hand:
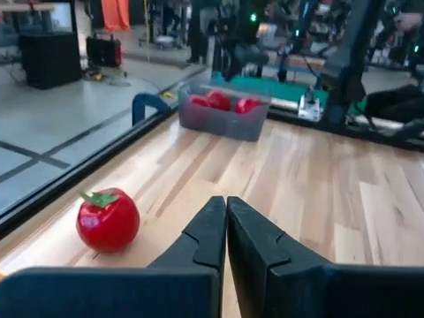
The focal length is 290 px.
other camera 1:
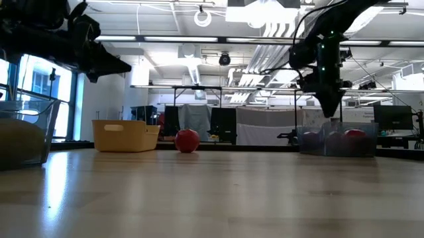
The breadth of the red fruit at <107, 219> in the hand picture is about 0.064 m.
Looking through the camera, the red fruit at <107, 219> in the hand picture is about 0.289 m away.
